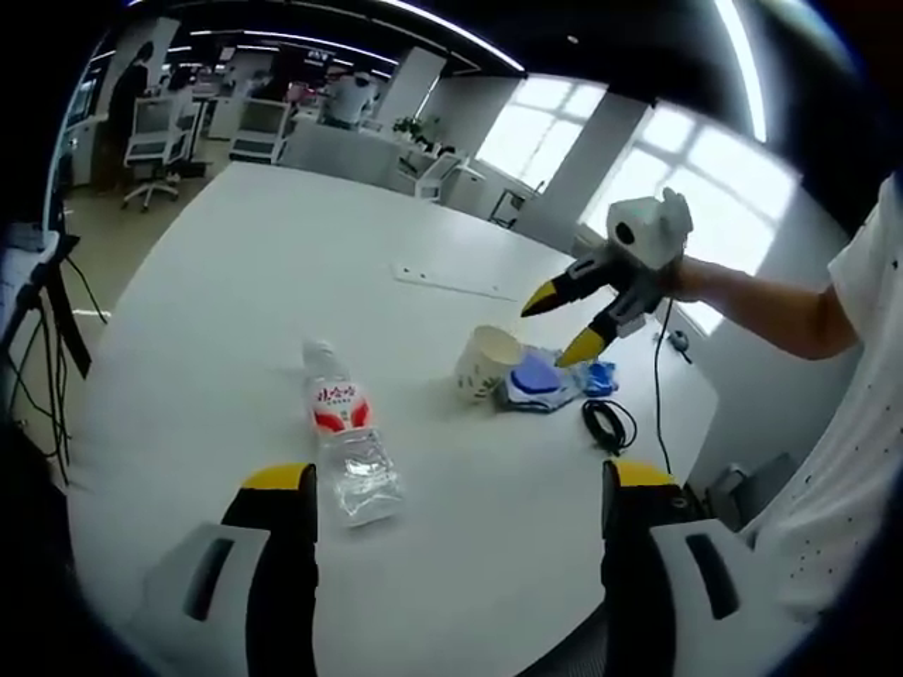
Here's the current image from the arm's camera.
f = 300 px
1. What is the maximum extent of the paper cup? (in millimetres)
Maybe 96 mm.
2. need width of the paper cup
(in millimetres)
I'd estimate 57 mm.
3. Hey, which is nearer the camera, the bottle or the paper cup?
That would be the bottle.
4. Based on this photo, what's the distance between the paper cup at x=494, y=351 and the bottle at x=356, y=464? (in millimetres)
193 mm or so.
